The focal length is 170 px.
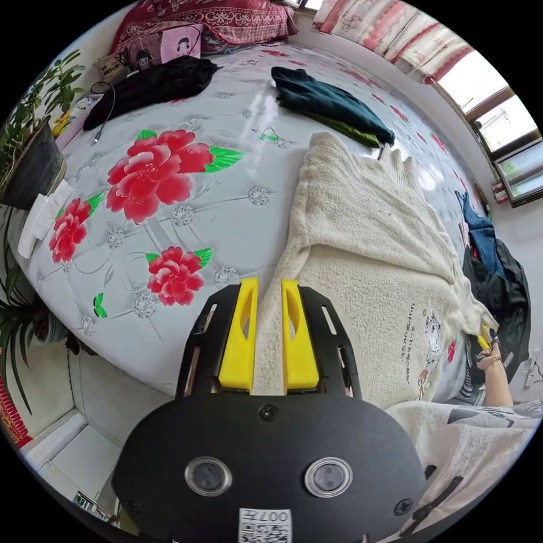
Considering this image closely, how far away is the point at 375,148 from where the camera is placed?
1.095 ft

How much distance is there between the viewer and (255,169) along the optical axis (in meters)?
0.242

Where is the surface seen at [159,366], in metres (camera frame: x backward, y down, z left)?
(-0.167, 0.118, 0.144)

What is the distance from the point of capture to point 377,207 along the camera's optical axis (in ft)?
0.848

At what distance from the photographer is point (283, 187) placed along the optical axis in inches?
9.69

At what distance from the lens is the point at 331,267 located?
233 millimetres

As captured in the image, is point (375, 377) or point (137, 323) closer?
point (137, 323)

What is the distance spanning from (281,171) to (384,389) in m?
0.406

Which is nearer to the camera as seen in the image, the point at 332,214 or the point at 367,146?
the point at 332,214

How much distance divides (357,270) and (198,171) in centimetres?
28.5

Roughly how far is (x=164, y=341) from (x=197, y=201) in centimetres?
19.1

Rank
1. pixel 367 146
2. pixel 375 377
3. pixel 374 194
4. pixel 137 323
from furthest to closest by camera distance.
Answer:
pixel 367 146
pixel 374 194
pixel 375 377
pixel 137 323

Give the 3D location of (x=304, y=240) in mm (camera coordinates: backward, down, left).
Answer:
(-213, -40, -42)

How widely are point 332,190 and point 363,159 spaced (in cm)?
16.6

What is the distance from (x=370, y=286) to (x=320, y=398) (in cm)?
23.4

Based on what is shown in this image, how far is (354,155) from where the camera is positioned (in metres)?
0.283

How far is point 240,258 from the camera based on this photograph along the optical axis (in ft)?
0.708

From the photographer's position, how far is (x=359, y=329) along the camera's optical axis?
22.2 centimetres

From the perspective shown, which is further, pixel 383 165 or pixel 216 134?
pixel 383 165

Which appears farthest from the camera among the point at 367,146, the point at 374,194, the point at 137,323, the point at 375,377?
the point at 367,146

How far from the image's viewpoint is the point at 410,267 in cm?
25.4

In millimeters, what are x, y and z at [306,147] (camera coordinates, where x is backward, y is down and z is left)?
(-275, -240, -67)

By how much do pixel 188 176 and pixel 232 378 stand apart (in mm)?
268
